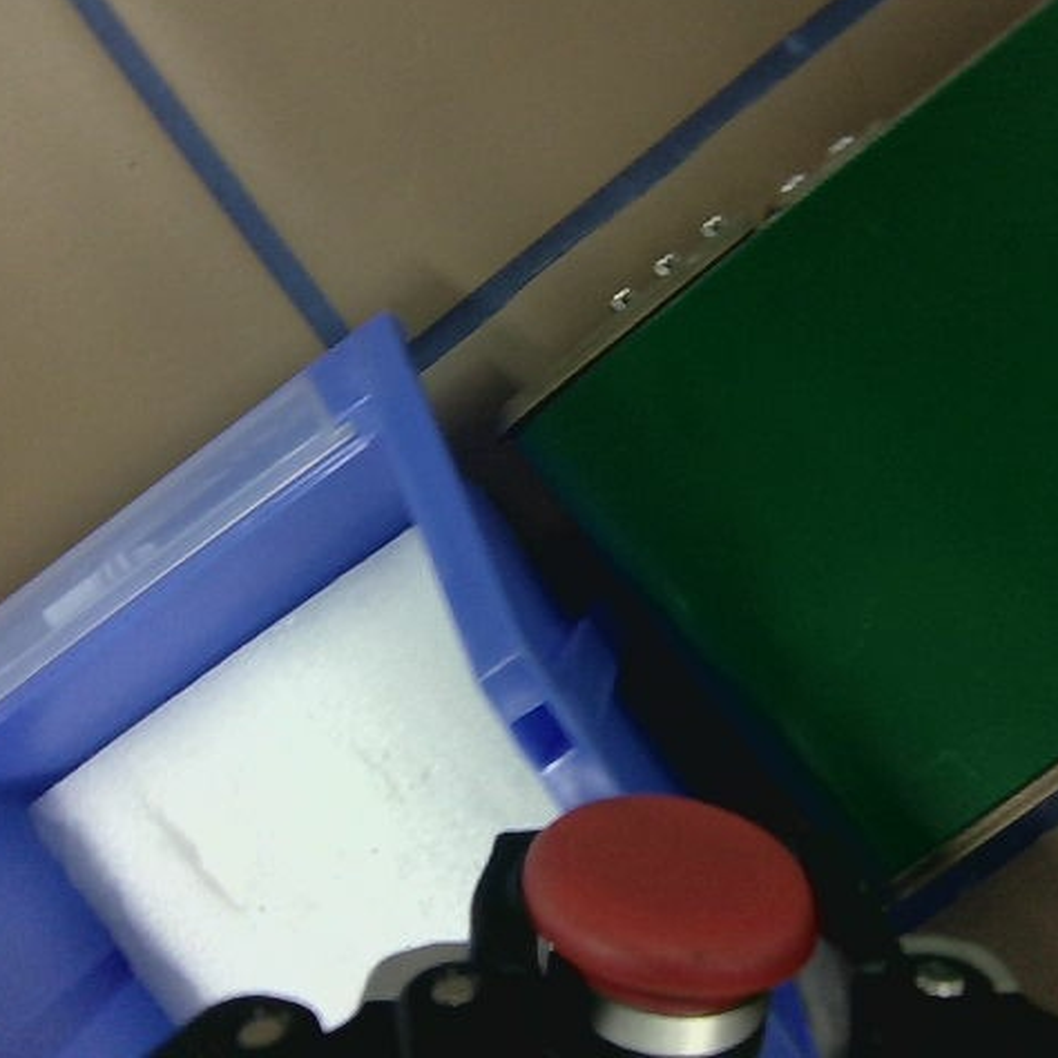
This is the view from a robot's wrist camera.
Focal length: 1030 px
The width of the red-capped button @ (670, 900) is 36 millimeters.
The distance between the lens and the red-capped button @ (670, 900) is 129 millimeters.
